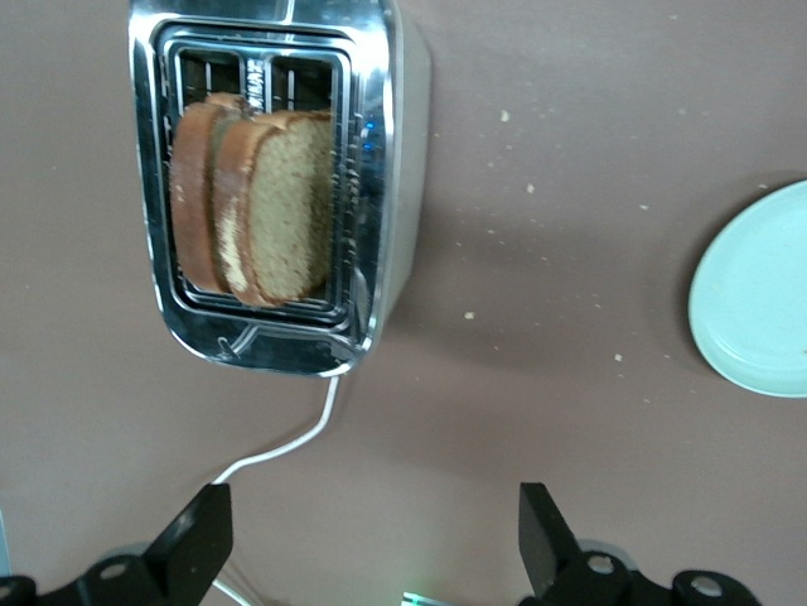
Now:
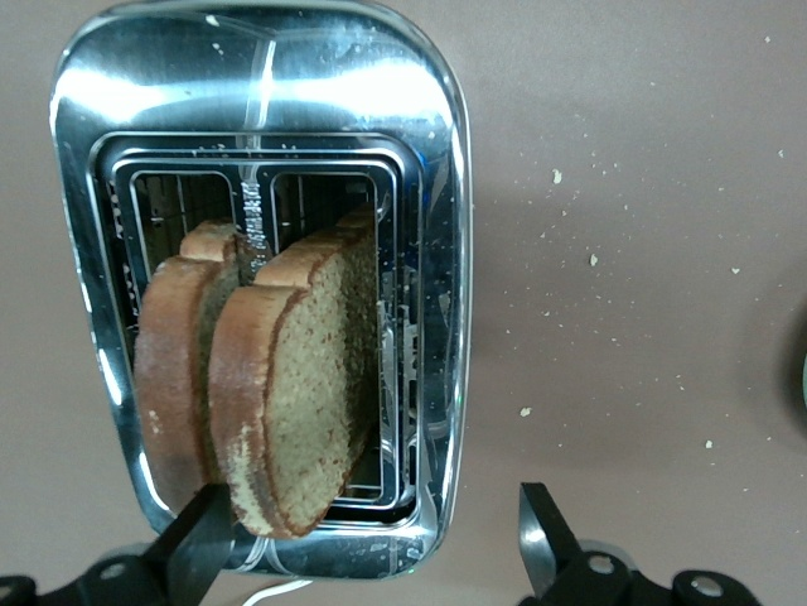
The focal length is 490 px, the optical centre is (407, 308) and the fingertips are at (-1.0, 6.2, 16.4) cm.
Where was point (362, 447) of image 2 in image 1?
[320, 280]
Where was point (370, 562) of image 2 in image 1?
[315, 357]
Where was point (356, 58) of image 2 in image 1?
out of view
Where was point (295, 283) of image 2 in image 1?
[276, 124]
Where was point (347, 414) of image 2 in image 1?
[309, 244]
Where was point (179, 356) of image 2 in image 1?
[198, 150]
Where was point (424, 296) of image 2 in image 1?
[362, 150]
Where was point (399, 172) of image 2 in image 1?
[349, 61]
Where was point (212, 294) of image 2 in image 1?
[222, 125]
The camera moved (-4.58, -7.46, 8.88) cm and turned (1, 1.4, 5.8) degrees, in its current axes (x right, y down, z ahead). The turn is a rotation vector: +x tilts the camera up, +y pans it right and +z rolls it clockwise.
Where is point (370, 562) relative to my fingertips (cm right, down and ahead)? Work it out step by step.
In image 1: (315, 357)
Lens distortion: small
Without the rotation = (315, 357) rotated by (-1, -1.4, -5.8) degrees = (308, 376)
Shift in y = 376 - 562 = -186 px
Pixels from centre = 376 - 308 = 68 px
Depth = (focal length * move down - pixels from centre * move ahead) / shift = (490 * (-7.46) - 68 * 8.88) / (-186) = (-3655.4 - 603.84) / (-186) = -4259.24 / (-186) = 22.9 cm
Right of the camera = (x - centre x) * depth / focal length = (370 - 407) * 22.9 / 490 = -1.7 cm
Down from the camera = (y - centre y) * depth / focal length = (562 - 308) * 22.9 / 490 = 11.9 cm
From the fingertips = (right, down, depth) - fingertips = (-1.7, 11.9, 22.9) - (-1.0, 6.2, 16.4) = (-0.7, 5.7, 6.5) cm
Between the fingers? no
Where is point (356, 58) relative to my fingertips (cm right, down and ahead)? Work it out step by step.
In image 1: out of view, so can't triangulate
Estimated depth: about 15.2 cm
Right of the camera = (x - centre x) * depth / focal length = (356 - 407) * 15.2 / 490 = -1.6 cm
Down from the camera = (y - centre y) * depth / focal length = (58 - 308) * 15.2 / 490 = -7.8 cm
From the fingertips = (right, down, depth) - fingertips = (-1.6, -7.8, 15.2) - (-1.0, 6.2, 16.4) = (-0.6, -14.0, -1.2) cm
Between the fingers? no
